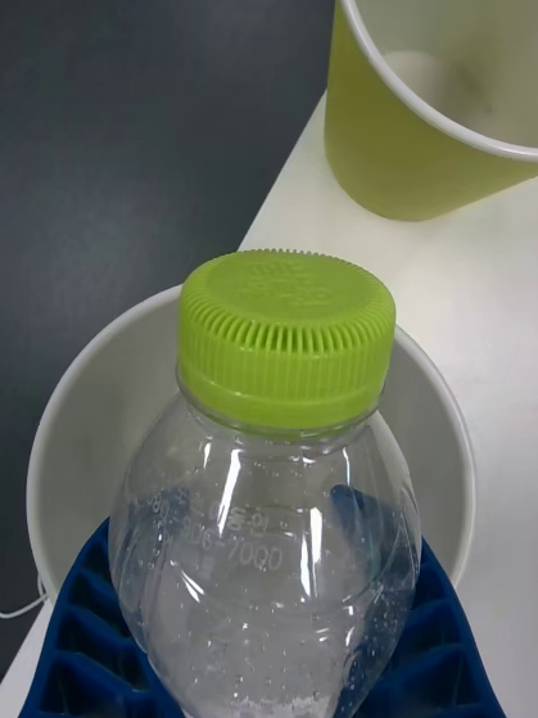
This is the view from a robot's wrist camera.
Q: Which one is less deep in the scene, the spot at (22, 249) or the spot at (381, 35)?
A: spot at (381, 35)
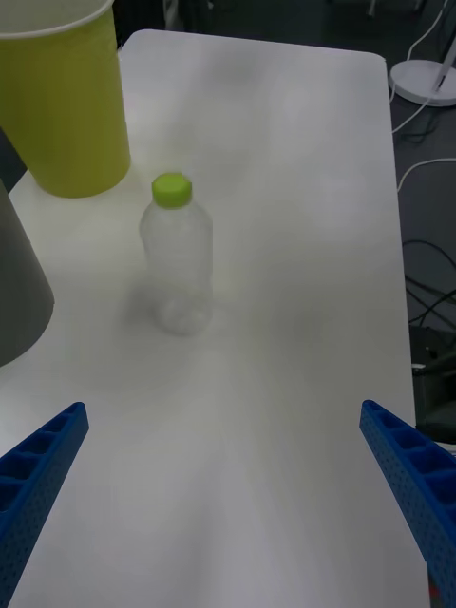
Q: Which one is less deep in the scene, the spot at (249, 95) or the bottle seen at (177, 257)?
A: bottle seen at (177, 257)
